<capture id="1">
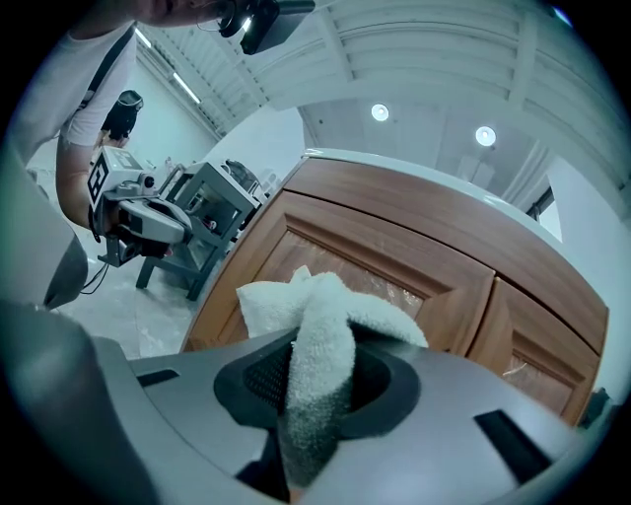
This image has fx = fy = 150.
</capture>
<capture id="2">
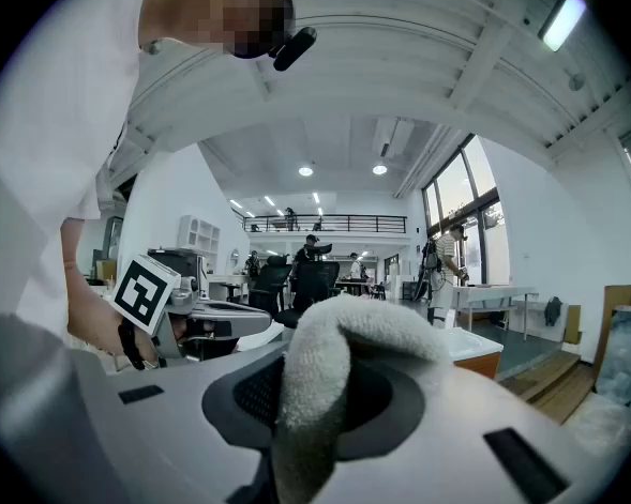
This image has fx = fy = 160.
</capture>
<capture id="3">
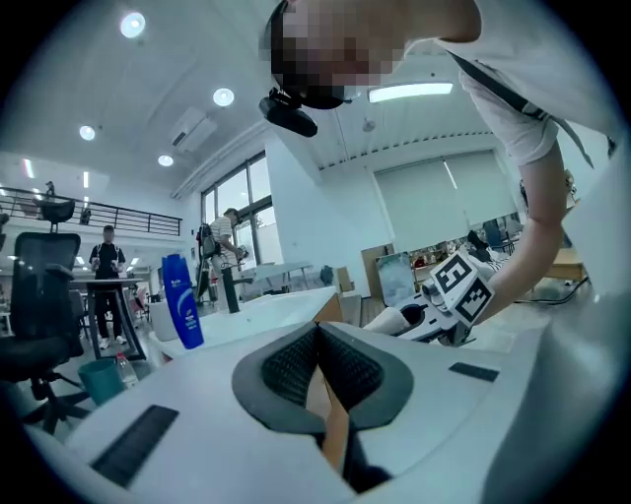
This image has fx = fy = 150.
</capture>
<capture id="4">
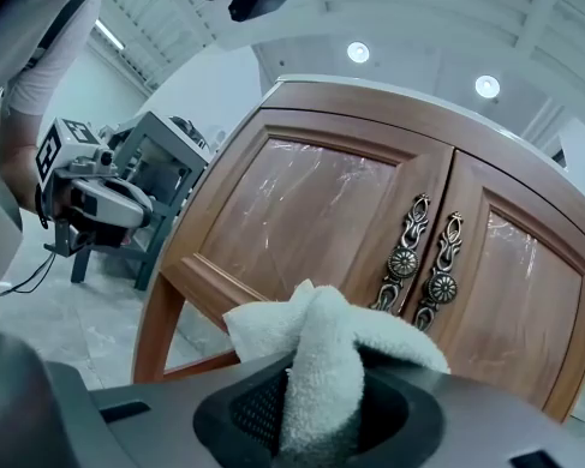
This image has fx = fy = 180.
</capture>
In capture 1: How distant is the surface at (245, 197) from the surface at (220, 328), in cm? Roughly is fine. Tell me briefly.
It comes to 93 cm.

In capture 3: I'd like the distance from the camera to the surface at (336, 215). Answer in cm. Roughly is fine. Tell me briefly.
It's 349 cm away.

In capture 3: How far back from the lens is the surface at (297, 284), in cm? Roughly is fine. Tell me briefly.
Maybe 325 cm.

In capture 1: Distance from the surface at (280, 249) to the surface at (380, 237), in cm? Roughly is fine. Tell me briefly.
Straight line: 12 cm.

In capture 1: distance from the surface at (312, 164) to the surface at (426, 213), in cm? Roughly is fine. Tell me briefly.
About 19 cm.

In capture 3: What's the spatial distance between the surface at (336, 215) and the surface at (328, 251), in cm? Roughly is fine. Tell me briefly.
They're about 88 cm apart.

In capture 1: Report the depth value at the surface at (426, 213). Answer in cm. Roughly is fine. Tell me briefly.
About 14 cm.

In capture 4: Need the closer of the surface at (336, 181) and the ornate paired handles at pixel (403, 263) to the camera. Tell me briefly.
Should be the ornate paired handles at pixel (403, 263).

